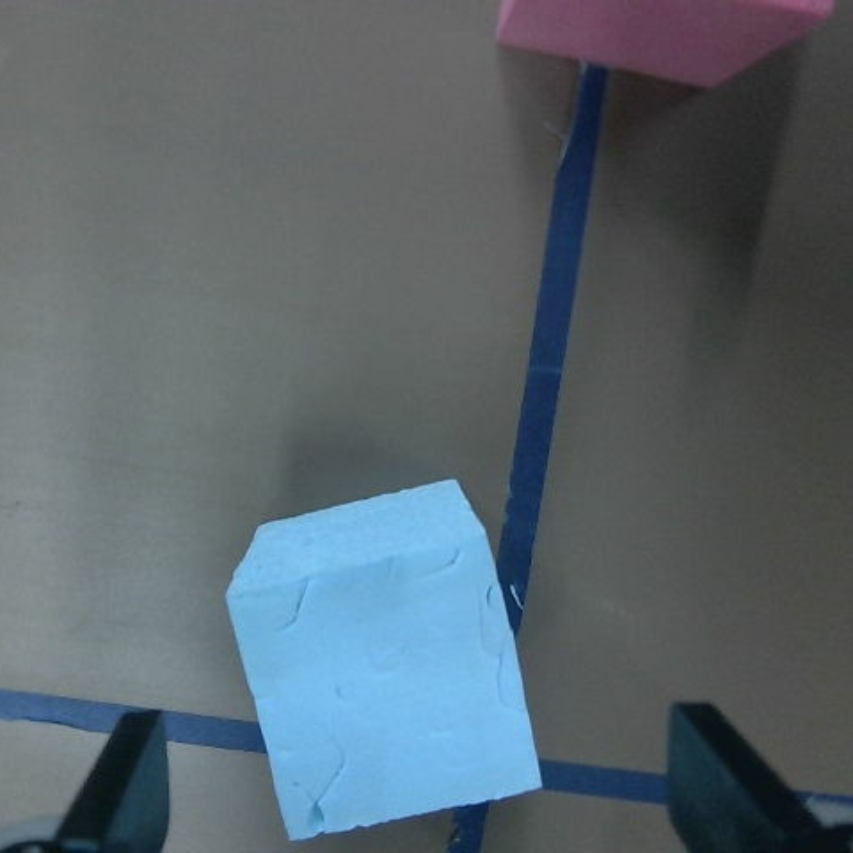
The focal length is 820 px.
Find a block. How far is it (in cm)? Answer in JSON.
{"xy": [375, 644], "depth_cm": 18.2}
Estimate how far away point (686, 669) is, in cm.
24.3
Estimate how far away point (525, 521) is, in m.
0.237
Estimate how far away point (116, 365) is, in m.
0.233
